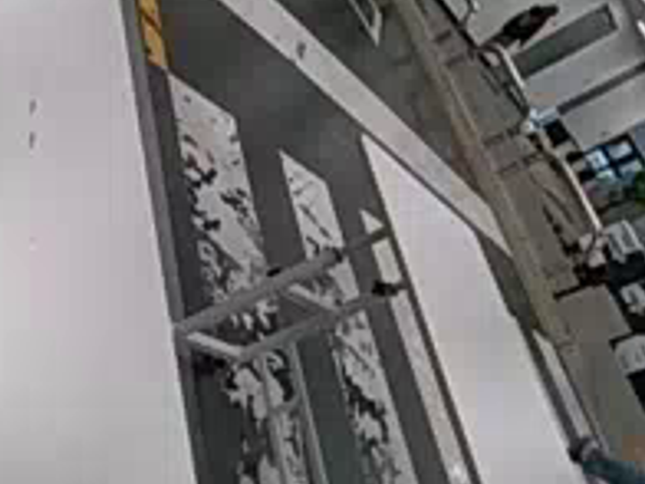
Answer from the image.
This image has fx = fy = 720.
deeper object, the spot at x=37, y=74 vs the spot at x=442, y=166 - The spot at x=442, y=166.
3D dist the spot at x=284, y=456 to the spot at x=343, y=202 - 1.66 m.
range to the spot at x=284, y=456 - 2.05 m.
